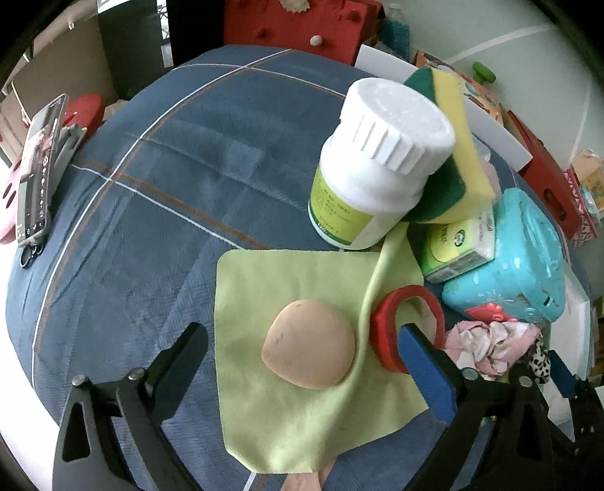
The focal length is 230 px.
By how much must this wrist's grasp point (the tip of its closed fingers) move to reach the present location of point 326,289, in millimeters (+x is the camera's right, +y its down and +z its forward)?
(16, -16, 13)

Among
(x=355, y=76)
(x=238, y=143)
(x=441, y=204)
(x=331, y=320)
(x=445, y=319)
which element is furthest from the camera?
(x=355, y=76)

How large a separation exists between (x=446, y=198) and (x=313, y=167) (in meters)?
0.109

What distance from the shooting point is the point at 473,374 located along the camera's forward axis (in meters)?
0.060

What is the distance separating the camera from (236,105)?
0.185m

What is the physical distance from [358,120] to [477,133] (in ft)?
1.403

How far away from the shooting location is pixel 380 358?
0.128 meters

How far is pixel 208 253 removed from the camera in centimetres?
14.0

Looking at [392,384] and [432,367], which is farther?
[392,384]

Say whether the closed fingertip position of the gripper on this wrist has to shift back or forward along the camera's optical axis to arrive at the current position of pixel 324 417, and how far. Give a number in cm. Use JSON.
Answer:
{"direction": "back", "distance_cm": 2.4}

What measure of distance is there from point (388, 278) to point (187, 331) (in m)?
0.121

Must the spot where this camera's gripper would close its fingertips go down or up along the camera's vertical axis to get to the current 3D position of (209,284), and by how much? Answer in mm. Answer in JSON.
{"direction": "up", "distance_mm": 20}

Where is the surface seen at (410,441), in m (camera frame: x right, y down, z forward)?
(0.076, 0.126, 0.110)

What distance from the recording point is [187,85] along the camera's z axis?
0.635ft

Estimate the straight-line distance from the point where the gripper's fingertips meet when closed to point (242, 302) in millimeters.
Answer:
36

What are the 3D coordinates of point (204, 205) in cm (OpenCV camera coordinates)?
(-6.8, -3.8, 15.0)

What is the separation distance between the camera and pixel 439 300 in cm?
15.4

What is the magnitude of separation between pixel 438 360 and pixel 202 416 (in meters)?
0.128

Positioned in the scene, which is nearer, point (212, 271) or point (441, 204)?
point (441, 204)

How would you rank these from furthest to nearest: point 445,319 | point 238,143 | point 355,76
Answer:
point 355,76 → point 238,143 → point 445,319

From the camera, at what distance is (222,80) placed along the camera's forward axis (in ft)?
0.660

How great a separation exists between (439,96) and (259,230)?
0.469 feet

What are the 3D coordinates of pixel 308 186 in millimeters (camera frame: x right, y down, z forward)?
(5, -55, 168)

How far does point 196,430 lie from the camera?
0.329 feet

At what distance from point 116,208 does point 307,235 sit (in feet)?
0.494

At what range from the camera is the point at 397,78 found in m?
0.292

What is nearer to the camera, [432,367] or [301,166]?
[432,367]
